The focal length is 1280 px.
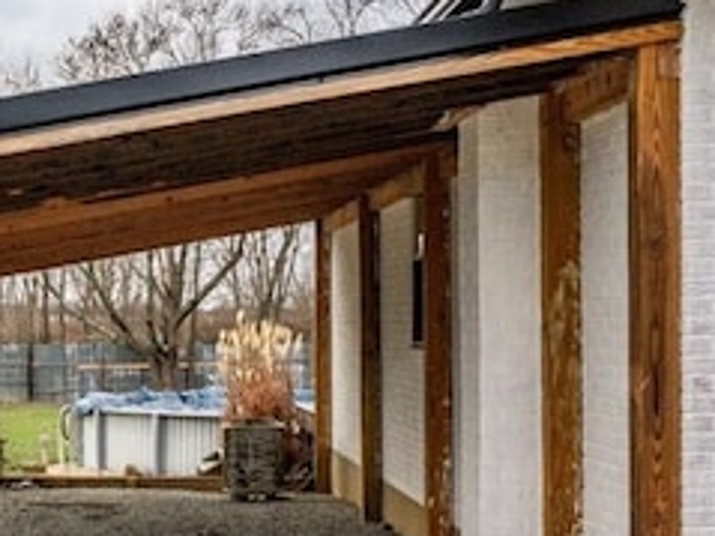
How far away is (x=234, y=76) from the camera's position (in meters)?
4.48

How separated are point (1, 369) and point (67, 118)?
2397 centimetres

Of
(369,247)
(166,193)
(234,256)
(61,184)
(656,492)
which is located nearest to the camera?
(656,492)

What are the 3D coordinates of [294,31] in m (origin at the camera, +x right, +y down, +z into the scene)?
(-1.22, -4.44, 24.54)

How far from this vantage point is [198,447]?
14.1 metres

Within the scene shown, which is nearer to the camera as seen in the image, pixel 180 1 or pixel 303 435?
pixel 303 435

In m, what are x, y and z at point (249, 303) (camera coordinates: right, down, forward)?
(-2.15, 0.71, 25.63)

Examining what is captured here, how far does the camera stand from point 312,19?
81.6ft

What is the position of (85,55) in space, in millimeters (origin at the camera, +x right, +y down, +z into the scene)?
(-5122, -4029, 23940)

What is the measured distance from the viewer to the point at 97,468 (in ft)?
46.3

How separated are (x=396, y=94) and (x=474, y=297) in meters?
1.49

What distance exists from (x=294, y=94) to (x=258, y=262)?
20625 mm

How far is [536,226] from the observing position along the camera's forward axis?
20.1 feet

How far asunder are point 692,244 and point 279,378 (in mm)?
8404

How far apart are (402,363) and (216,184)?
277 cm

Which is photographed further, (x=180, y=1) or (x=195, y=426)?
(x=180, y=1)

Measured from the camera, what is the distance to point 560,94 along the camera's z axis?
230 inches

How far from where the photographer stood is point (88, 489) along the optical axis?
12380mm

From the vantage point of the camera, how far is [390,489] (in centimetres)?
1019

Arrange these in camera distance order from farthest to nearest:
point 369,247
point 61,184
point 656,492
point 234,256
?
point 234,256 > point 369,247 > point 61,184 > point 656,492

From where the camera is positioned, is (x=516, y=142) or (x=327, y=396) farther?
(x=327, y=396)

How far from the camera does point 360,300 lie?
1086 cm

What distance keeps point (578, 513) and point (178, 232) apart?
563 cm
